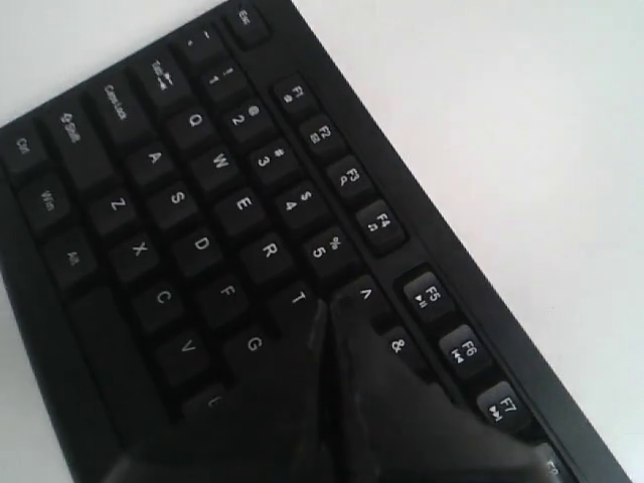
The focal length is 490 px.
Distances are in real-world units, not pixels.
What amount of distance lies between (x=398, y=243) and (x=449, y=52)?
0.287 feet

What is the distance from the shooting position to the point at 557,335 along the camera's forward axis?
0.17 meters

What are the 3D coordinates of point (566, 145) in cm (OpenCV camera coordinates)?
(9.2, -2.9, 18.8)

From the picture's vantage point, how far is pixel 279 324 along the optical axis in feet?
0.51

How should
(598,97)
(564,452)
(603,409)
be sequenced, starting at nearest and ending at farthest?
(564,452) < (603,409) < (598,97)

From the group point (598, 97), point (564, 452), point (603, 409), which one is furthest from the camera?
point (598, 97)

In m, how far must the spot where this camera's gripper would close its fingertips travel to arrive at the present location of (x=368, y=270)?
0.05

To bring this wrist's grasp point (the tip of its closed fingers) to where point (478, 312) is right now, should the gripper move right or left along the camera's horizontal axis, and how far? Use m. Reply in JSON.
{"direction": "right", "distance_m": 0.047}

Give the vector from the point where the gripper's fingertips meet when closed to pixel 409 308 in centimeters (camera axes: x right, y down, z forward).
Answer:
(2.6, -0.6, 3.6)

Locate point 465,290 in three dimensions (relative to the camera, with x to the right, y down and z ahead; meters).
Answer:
(0.045, 0.022, 0.156)

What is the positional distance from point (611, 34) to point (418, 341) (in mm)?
149

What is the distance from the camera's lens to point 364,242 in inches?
6.43

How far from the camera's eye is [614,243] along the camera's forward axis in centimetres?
17.8

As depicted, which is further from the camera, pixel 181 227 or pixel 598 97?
pixel 598 97

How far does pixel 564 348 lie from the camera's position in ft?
0.55

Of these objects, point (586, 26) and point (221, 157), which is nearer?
point (221, 157)

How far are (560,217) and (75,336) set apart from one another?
6.79 inches

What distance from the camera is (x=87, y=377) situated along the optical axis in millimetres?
161

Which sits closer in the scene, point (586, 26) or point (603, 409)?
point (603, 409)

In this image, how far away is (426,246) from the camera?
16.2cm

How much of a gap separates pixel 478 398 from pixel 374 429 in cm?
9.6

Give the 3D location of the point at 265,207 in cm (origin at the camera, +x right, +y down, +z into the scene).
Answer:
(-1.9, -0.5, 16.9)

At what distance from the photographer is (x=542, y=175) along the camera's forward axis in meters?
0.18

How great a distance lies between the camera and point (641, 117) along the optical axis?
19.1cm

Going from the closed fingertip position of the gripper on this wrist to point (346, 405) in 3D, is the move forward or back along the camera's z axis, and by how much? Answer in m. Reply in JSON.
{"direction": "back", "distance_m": 0.049}

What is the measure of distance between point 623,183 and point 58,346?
0.674 ft

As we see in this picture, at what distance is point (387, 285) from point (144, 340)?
3.15 inches
